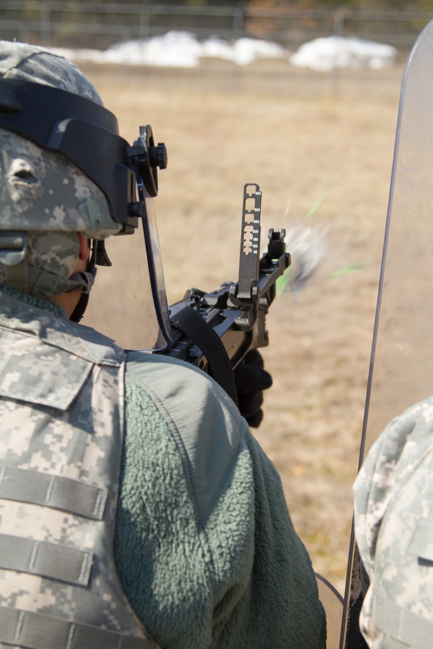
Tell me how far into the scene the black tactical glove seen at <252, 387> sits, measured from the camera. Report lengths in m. About 1.554 m.
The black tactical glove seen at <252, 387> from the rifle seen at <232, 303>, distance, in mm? Looks like 146 mm.
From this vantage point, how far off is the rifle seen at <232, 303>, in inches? I'd say 58.7 in.
